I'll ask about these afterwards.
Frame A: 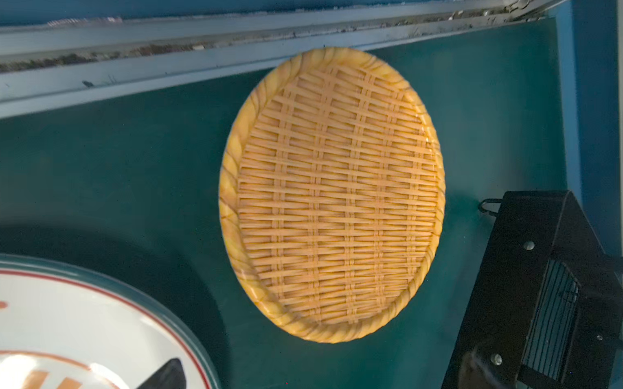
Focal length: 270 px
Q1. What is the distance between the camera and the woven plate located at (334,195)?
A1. 19.2 centimeters.

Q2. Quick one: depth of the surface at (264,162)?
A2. 16.0 centimeters.

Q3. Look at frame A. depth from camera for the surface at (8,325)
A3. 10.7 centimeters.

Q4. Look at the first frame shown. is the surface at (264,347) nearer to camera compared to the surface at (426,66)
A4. Yes.

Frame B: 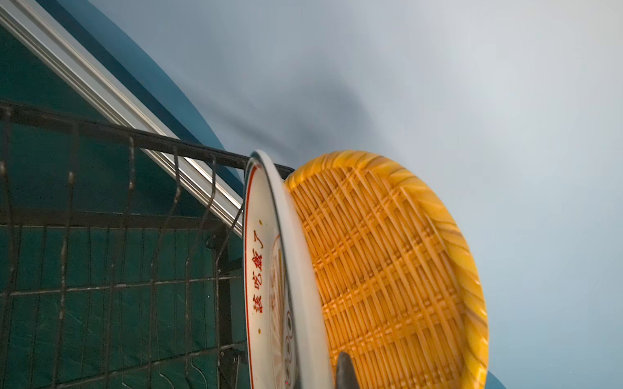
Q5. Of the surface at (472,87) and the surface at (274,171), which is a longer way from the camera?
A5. The surface at (472,87).

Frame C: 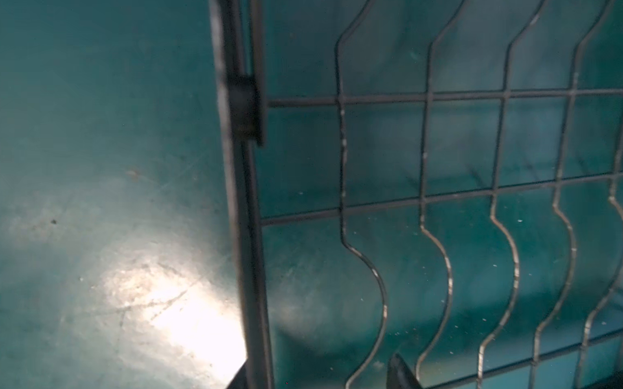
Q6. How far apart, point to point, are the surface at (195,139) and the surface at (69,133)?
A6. 4.1 centimeters.

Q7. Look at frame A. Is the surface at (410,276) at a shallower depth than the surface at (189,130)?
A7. No.

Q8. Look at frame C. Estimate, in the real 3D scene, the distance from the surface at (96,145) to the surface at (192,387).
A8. 10.6 centimeters.

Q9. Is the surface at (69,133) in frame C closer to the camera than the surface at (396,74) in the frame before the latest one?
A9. Yes.

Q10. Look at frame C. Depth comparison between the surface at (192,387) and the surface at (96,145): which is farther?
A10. The surface at (192,387).

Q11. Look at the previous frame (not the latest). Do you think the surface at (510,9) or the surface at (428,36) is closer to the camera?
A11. The surface at (510,9).

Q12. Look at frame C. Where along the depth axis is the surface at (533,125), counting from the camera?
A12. 12.6 centimeters.

